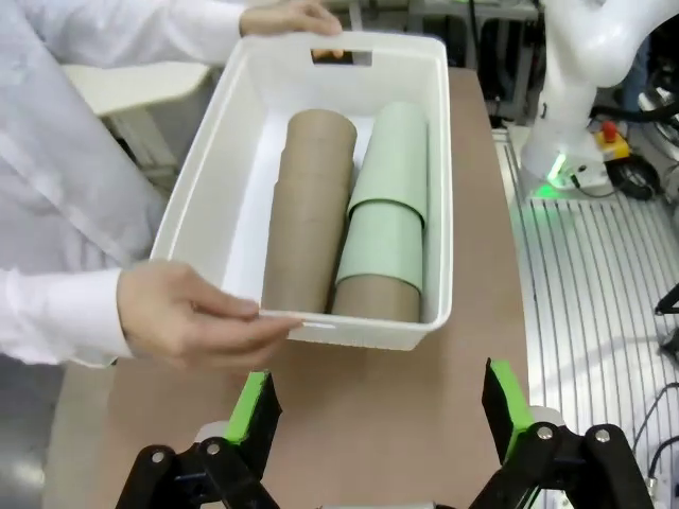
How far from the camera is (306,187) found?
0.360 metres

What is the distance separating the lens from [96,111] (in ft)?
3.338

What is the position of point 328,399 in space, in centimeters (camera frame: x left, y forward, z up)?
(1.3, 46.6, -17.4)

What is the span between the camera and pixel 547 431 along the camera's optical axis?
0.289ft

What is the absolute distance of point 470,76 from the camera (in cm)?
79.4

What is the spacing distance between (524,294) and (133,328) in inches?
24.94

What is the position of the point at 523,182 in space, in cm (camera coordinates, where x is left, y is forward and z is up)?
(-41.2, 78.1, 17.6)

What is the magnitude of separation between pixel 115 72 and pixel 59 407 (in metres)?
1.523

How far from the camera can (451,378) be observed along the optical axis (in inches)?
18.07

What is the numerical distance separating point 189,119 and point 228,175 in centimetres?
206.6

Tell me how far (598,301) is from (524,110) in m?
1.705

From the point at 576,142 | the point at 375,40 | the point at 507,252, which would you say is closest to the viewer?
the point at 375,40

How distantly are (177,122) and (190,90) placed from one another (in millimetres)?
1282

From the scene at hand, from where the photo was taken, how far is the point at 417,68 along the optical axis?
0.427 meters

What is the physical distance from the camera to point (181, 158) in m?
2.152

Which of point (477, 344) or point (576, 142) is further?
point (576, 142)

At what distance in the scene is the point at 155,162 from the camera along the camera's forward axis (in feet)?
7.011

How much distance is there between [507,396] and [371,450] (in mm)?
367

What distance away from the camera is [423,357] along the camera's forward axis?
47.9 cm

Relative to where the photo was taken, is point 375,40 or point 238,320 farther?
point 375,40

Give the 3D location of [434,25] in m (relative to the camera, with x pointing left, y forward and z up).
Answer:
(-0.514, 1.762, 1.270)

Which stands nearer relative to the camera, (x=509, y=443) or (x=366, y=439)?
(x=509, y=443)

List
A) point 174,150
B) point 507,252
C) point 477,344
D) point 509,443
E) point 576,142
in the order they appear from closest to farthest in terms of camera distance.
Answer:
point 509,443, point 477,344, point 507,252, point 576,142, point 174,150
